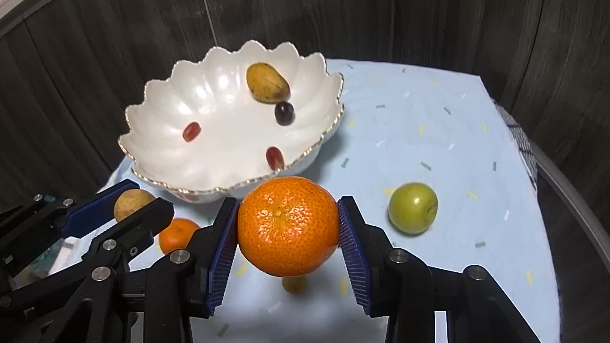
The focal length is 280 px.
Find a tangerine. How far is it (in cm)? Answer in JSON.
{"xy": [287, 219], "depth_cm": 9.9}
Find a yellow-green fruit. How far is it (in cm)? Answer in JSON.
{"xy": [414, 201], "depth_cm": 21.8}
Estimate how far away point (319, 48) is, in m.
0.628
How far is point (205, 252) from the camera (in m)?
0.081
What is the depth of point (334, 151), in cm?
33.0
